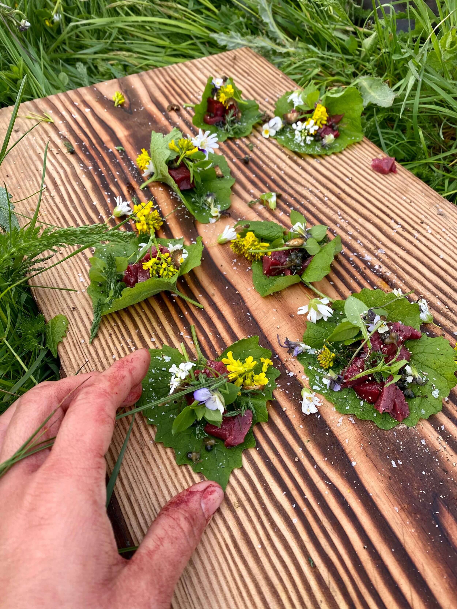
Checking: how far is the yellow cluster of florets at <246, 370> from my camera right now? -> The yellow cluster of florets at <246, 370> sits about 33.5 cm away.
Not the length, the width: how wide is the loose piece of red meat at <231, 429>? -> Something like 1.6 cm.
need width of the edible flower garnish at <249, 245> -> Around 2.3 cm, I'd say.
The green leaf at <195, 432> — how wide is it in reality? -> Maybe 6.8 cm.
